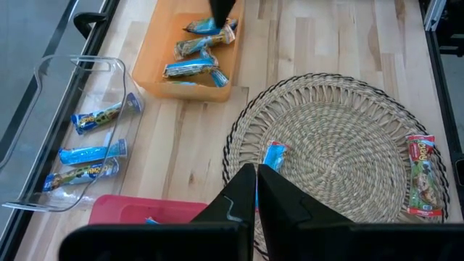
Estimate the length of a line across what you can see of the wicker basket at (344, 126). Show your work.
True size ≈ 36.7 cm
Opposite edges: (239, 116), (445, 176)
Size in the image = √((445 - 239)² + (176 - 116)²) = 215 px
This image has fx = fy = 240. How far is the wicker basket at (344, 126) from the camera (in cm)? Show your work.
Distance from the camera = focal length × true size / size in the image = 240 × 36.7 / 215 = 41.0 cm
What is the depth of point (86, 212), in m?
0.416
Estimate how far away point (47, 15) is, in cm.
183.9
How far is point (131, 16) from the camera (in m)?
0.579
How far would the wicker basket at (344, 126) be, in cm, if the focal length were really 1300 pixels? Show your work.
Distance from the camera = focal length × true size / size in the image = 1300 × 36.7 / 215 = 221.9 cm
